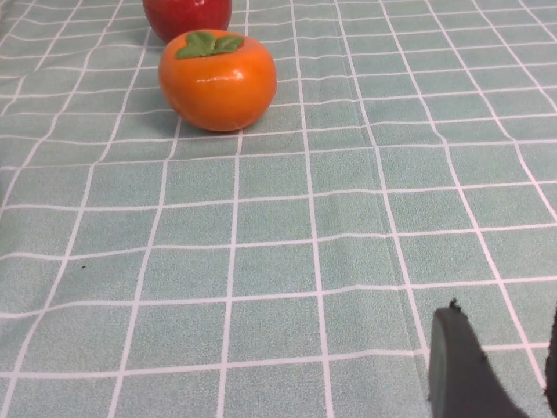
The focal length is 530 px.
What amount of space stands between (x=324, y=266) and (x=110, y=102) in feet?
0.83

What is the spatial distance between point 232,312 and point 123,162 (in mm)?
162

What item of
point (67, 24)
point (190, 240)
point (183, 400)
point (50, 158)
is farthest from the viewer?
point (67, 24)

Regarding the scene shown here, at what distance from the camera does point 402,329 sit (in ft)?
0.84

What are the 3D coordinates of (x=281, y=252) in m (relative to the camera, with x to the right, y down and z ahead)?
(0.002, 0.025, 0.303)

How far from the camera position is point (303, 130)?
39.5 cm

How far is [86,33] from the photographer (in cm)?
55.4

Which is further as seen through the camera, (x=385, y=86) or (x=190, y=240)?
(x=385, y=86)

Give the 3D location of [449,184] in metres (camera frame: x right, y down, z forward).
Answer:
(0.111, -0.016, 0.336)

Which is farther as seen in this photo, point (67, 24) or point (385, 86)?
point (67, 24)

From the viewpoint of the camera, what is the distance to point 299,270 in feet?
0.95

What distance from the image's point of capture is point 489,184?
1.092ft

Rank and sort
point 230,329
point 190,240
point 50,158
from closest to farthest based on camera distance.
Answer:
1. point 230,329
2. point 190,240
3. point 50,158

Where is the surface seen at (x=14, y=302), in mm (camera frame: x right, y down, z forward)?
(-140, 50, 288)

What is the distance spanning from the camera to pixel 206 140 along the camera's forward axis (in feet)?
1.29

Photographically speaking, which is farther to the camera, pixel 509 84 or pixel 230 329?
pixel 509 84

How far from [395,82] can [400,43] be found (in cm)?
7.5

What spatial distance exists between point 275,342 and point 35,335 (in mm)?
121

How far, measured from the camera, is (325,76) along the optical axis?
0.46m

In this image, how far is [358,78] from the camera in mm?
452

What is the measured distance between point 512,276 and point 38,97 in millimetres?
396

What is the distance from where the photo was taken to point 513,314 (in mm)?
258

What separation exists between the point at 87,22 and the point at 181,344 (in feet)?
1.44
